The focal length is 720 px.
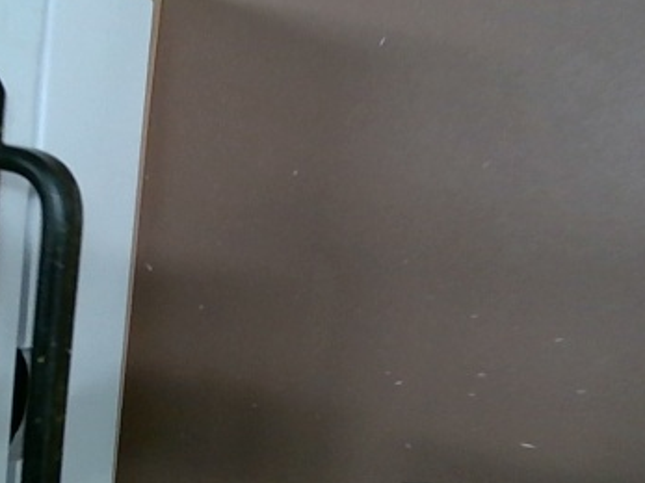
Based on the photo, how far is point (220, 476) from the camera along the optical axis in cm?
34.6

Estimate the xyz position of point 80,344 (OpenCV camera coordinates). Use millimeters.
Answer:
(-98, 42, 283)

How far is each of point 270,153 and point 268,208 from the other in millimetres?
26

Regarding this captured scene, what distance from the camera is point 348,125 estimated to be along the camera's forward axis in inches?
13.07

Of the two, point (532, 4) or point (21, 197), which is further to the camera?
point (532, 4)

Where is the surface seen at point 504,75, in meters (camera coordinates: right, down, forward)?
(0.078, -0.072, 0.325)

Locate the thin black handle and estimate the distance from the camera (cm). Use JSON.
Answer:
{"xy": [58, 394], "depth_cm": 18.6}

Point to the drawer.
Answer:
(13, 134)

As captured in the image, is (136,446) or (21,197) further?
(136,446)

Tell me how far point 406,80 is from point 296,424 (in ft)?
0.55

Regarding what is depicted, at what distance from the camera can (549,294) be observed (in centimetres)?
32.9

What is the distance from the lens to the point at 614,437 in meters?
0.33

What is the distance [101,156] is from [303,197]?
0.317 feet

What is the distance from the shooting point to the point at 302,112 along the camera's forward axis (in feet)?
1.09

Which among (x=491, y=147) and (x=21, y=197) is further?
(x=491, y=147)

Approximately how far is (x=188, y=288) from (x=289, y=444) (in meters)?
0.09

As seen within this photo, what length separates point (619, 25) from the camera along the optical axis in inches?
12.63

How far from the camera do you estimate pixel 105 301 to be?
0.31 m

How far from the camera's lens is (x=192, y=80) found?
1.104 feet
